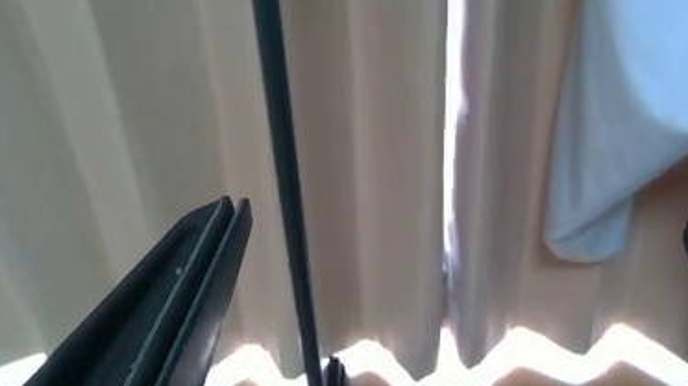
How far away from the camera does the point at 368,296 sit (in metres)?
0.932

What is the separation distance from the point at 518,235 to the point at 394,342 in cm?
26.8

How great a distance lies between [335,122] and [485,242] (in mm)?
255

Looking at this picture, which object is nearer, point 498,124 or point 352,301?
point 498,124

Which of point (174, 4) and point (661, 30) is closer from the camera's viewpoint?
point (661, 30)

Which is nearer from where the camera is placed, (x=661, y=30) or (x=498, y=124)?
(x=661, y=30)

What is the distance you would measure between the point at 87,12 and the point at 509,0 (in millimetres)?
437

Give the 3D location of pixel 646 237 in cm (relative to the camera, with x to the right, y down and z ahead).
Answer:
(41.8, 6.0, 79.2)

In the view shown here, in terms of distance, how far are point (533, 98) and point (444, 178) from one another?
149 millimetres

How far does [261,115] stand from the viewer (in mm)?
732

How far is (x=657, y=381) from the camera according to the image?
880 mm

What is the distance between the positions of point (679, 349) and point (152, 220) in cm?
80.8

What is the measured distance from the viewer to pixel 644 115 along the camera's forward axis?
548 mm

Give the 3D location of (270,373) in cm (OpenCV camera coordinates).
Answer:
(-11.6, 28.9, 97.0)

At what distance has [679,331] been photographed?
34.50 inches

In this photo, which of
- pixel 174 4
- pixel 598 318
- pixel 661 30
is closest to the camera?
pixel 661 30

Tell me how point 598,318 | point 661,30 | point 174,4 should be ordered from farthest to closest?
point 598,318, point 174,4, point 661,30

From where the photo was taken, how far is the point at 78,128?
79.2cm

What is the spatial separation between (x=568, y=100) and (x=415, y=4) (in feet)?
0.648

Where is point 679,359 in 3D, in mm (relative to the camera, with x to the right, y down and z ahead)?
(534, 264, 889)

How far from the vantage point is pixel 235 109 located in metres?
0.740

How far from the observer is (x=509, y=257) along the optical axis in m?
0.837

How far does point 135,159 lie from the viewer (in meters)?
0.777
